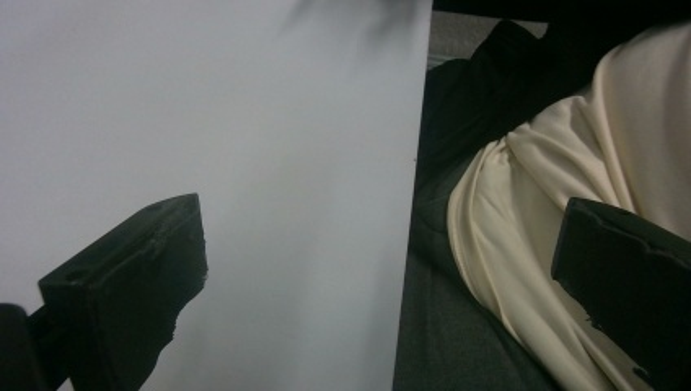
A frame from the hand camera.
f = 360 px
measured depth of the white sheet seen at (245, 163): 26.1 cm.
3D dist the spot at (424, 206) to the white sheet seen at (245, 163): 15.5 cm.
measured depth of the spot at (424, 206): 31.1 cm.
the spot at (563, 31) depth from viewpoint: 31.2 cm.
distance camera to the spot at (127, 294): 6.1 cm.
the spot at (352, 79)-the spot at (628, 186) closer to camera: The spot at (628, 186).
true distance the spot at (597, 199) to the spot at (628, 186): 2.0 cm.
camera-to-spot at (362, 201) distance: 24.6 cm.
